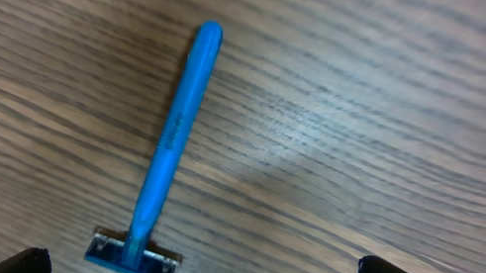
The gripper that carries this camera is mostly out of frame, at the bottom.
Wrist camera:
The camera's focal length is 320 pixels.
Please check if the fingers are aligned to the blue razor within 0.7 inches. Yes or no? No
